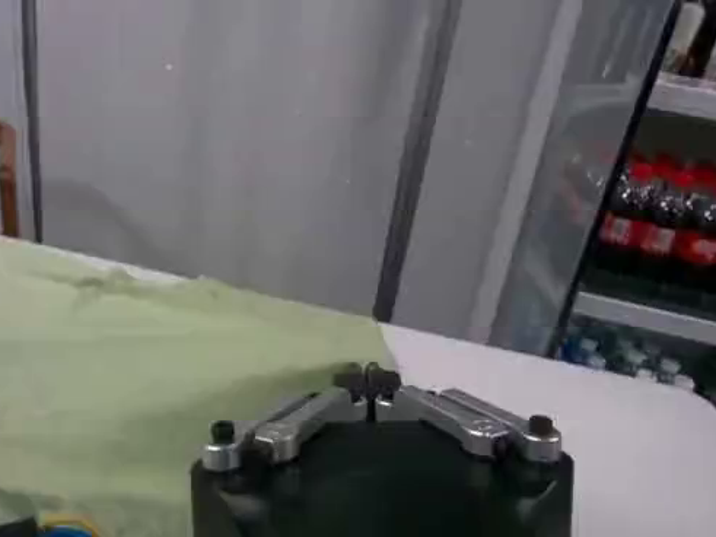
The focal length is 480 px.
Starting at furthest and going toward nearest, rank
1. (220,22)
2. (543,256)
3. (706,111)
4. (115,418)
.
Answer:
(220,22) > (543,256) > (706,111) > (115,418)

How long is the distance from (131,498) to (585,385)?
36.5cm

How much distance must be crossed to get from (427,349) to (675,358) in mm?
884

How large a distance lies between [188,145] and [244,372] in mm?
1315

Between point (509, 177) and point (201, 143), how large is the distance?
930 millimetres

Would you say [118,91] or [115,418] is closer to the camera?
[115,418]

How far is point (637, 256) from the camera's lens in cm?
83.4

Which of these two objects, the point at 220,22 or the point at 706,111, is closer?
the point at 706,111

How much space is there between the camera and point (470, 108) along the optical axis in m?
1.35

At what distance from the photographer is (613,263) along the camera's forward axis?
851 millimetres

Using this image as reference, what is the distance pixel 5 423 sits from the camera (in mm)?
263

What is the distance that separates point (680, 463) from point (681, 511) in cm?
5.4

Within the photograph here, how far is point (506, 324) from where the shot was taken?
45.21 inches

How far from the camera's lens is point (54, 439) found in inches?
10.19

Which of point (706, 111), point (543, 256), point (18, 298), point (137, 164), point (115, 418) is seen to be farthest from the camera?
point (137, 164)

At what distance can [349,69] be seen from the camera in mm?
1372

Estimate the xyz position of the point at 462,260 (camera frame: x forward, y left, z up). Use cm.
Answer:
(149.0, -32.2, 2.4)

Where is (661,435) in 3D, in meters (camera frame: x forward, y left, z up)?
(0.371, -0.236, -0.130)

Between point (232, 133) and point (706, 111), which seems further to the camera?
point (232, 133)

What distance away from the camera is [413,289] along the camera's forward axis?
1.55 meters

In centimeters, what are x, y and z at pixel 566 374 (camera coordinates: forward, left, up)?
(43.6, -18.9, -9.6)

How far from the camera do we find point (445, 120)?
4.504 feet

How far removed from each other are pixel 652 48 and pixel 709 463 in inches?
21.36
